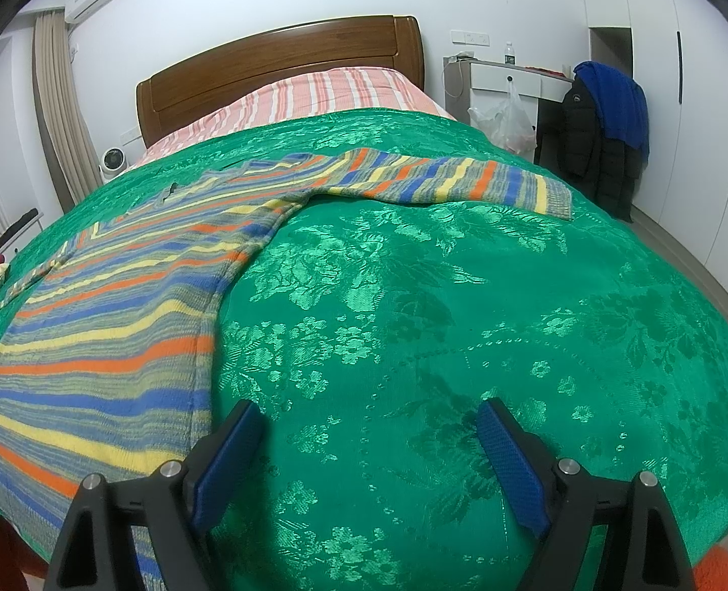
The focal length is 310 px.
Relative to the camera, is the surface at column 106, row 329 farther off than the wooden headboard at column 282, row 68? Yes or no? no
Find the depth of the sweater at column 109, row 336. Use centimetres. approximately 15.7 centimeters
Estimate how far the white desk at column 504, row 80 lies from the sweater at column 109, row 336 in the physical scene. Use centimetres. approximately 187.5 centimeters
